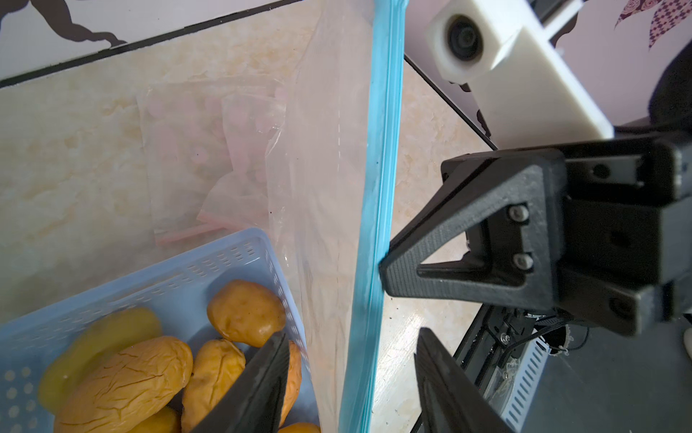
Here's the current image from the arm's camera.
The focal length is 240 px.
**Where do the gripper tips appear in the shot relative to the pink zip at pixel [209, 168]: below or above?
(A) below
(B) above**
(A)

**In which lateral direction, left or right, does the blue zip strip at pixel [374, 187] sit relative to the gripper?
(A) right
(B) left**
(A)

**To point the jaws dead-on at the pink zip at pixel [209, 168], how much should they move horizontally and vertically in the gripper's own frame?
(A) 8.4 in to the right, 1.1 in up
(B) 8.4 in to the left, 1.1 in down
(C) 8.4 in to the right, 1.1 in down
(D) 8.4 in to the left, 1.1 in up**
(B)

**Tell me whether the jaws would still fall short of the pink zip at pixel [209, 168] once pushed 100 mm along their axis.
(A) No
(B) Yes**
(B)

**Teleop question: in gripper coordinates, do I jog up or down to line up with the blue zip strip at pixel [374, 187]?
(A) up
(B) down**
(A)

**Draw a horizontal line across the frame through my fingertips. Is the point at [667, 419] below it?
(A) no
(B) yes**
(B)

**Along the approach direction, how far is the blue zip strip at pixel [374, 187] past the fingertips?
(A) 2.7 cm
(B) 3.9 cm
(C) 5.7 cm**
(B)

